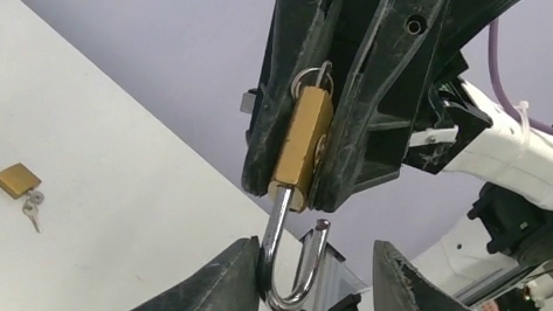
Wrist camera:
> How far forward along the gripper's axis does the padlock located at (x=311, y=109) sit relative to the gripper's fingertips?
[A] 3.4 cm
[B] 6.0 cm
[A]
